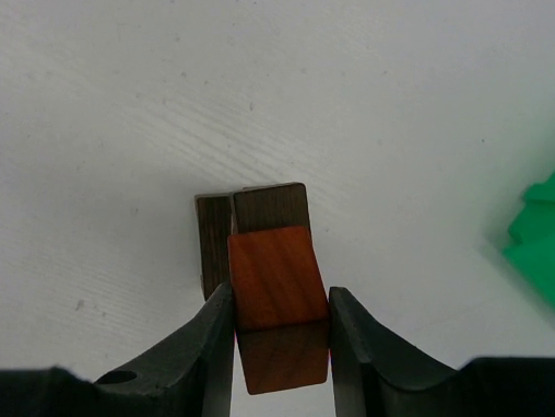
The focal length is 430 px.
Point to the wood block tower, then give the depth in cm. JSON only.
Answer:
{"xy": [268, 207], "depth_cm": 16.4}

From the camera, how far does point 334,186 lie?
28.4 cm

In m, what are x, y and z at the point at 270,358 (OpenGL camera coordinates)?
(-0.002, -0.047, -0.133)

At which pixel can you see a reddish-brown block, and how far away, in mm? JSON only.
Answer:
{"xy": [275, 276], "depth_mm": 135}

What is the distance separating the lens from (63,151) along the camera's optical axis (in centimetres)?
24.6

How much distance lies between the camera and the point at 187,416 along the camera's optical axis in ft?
0.237

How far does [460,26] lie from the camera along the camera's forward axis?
29.6 centimetres

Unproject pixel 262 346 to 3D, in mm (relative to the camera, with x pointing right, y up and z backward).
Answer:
(-4, -42, -129)

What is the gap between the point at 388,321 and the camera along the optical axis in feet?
0.986

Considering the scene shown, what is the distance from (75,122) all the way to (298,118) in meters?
0.130

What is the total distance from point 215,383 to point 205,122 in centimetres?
19.0

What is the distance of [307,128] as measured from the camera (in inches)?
10.91

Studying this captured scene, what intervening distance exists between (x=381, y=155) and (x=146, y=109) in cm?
15.2

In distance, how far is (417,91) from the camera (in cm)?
29.2

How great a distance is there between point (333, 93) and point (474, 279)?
0.173 metres

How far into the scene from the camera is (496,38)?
303 millimetres

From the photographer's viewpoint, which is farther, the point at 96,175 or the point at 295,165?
the point at 295,165

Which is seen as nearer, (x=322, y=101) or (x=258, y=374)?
(x=258, y=374)
